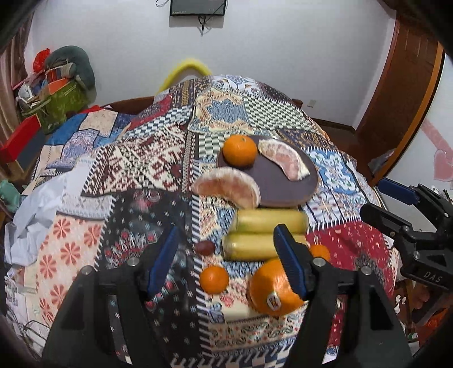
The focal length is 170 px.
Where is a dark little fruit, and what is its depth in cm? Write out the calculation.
Location: (204, 247)
Edge pixels: (194, 249), (215, 247)
Span in the image = sqrt((215 - 194)^2 + (249 - 247)^2) = 21 px
Actual span: about 2.5 cm
Distance from the camera = focal length * actual span / span in the image = 170 * 2.5 / 21 = 20.2 cm
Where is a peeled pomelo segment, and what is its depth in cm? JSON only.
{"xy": [283, 160], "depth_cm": 32.8}
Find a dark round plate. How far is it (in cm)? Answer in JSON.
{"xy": [283, 188], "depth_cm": 29.6}
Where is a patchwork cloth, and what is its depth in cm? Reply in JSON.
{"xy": [135, 158], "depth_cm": 28.5}
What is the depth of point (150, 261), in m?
0.07
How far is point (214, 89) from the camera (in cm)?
52.6
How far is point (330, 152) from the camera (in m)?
0.40
